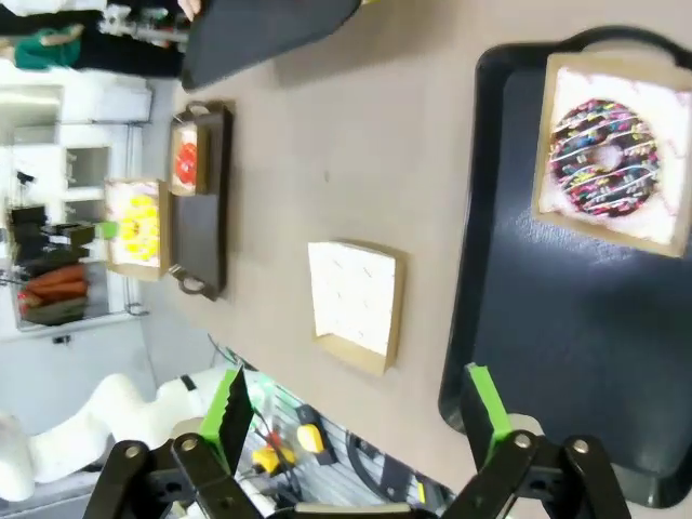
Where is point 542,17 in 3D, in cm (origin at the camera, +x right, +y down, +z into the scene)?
(18.8, -24.1, 29.0)

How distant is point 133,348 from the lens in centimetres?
370.5

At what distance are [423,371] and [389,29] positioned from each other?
0.41 meters

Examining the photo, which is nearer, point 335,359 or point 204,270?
point 335,359

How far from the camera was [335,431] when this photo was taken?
784 millimetres

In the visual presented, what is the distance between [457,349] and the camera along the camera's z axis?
1.252ft

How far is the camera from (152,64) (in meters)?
2.29

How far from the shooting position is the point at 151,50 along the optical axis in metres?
2.24

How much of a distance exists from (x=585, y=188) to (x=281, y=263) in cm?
45.3

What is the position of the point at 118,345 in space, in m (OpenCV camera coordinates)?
(-2.402, 0.819, 3.576)

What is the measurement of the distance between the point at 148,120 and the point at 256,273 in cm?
374.9

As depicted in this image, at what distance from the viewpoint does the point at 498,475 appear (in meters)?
0.08

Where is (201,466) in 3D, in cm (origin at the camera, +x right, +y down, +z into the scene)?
(-3.5, 4.8, 8.1)

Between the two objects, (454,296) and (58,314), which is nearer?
(454,296)

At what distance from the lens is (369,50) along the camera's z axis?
1.448 ft

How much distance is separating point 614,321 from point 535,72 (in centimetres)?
23.7

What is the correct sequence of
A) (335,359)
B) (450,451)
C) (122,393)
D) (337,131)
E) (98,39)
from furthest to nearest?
(98,39) > (122,393) > (335,359) > (337,131) > (450,451)

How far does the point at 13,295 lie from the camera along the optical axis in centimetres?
273.7

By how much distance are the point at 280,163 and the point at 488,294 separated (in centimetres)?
37.3

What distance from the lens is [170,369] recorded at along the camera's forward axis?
3402 mm

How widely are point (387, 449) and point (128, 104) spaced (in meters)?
4.25

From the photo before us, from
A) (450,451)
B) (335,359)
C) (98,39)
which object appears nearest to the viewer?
(450,451)

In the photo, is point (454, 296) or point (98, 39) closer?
point (454, 296)
